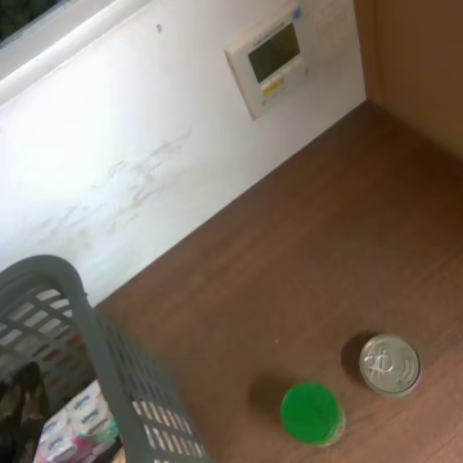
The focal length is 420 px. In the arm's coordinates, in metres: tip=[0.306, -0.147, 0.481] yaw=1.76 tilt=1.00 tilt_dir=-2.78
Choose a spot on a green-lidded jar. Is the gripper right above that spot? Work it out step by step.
Green-lidded jar: pixel (313, 417)
Going straight down, the gripper lands: below the picture
Gap right in the picture: about -0.058 m
Gap up in the picture: about 0.045 m
Picture right, in the arm's axes = (cos(yaw), sin(yaw)) = (cos(1.76), sin(1.76)) = (-0.188, 0.982)
Picture up, in the arm's axes = (-sin(yaw), cos(yaw)) = (-0.982, -0.188)
Move = gap right * picture right + gap up * picture up = -0.058 * (-0.188, 0.982) + 0.045 * (-0.982, -0.188) = (-0.033, -0.065) m
New position = tip + move = (0.306, -0.147) + (-0.033, -0.065) = (0.273, -0.212) m
Length of the move = sqrt((-0.033)^2 + (-0.065)^2) = 0.073 m
Lined up (within 0.02 m)? 0.073 >= 0.02, so no
